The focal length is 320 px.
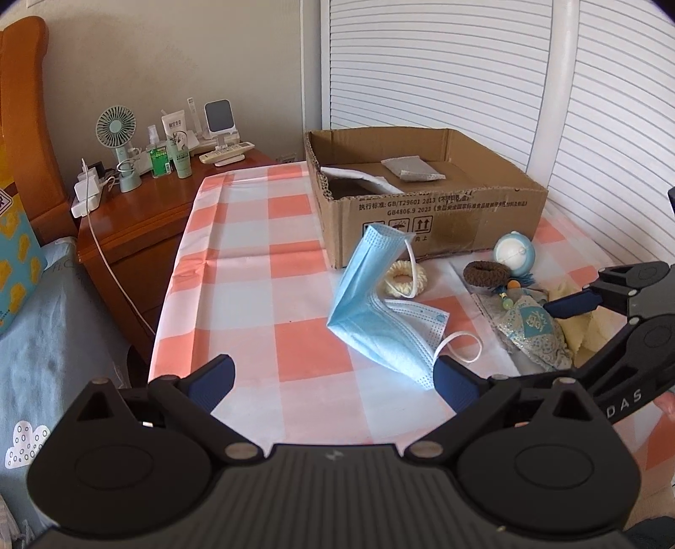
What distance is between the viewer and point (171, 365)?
0.719 feet

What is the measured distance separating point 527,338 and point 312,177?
292 mm

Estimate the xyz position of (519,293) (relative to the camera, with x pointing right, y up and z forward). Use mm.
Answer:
(163, -10, 244)

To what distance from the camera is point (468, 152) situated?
1.399 ft

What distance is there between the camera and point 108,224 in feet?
1.620

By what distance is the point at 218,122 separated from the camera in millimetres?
626

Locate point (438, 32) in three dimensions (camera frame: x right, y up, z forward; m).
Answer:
(0.230, 0.548, 0.502)

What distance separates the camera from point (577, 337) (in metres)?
0.195

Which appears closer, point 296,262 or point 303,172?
point 296,262

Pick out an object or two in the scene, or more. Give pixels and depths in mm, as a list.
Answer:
- checked tablecloth (270,254): 320 mm
- wooden nightstand (139,228): 487 mm
- open cardboard box (426,211): 269 mm
- crumpled blue face mask (380,313): 240 mm

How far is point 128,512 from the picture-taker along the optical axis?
0.032 m

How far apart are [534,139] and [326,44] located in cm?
72.1

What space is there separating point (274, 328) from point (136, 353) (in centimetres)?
60.8

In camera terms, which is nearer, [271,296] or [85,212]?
[271,296]

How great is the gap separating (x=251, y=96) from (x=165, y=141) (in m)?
0.373

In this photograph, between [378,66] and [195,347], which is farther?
[378,66]

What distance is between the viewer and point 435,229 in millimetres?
285

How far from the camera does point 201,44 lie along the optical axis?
0.637 metres
